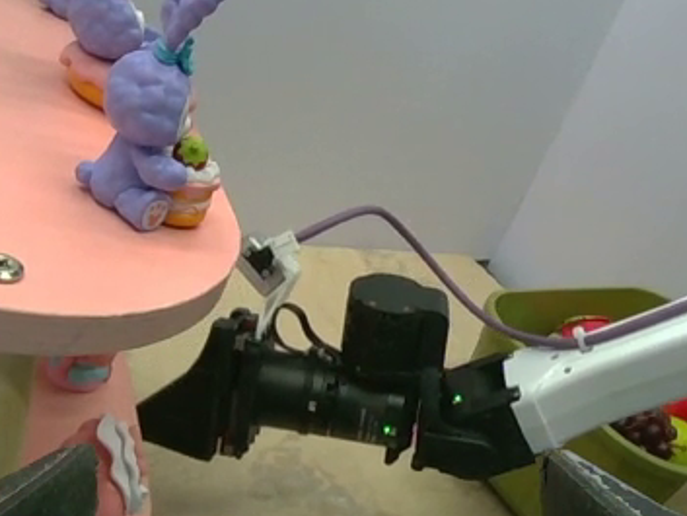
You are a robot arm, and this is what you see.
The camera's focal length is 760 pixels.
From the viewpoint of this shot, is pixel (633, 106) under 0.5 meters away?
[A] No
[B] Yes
A
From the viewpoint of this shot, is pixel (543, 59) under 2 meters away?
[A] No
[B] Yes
B
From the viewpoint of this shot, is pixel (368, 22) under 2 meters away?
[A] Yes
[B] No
A
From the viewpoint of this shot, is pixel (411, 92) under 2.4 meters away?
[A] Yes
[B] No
A
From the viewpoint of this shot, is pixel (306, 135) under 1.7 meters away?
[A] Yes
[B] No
A
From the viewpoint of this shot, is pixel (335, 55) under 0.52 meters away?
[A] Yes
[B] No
B
